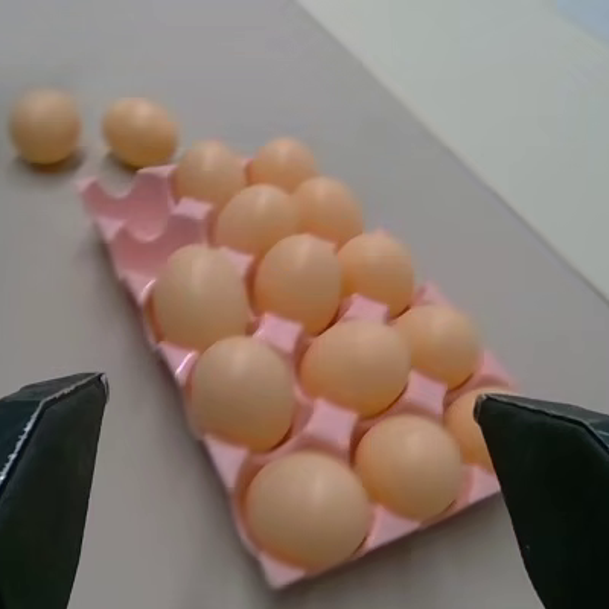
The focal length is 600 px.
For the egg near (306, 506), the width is 4.0 centimetres.
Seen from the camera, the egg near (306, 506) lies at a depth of 19.2 centimetres.
